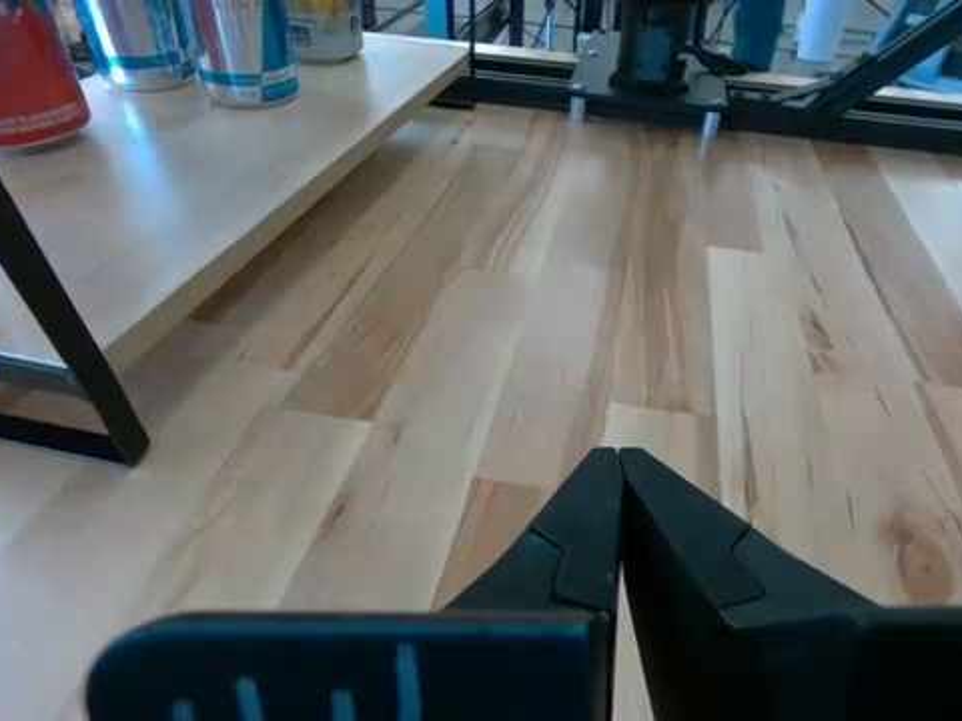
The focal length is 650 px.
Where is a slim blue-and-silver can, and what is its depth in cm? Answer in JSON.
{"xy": [229, 77], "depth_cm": 36.3}
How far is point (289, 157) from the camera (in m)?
0.328
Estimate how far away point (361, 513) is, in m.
0.217
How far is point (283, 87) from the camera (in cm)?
38.2
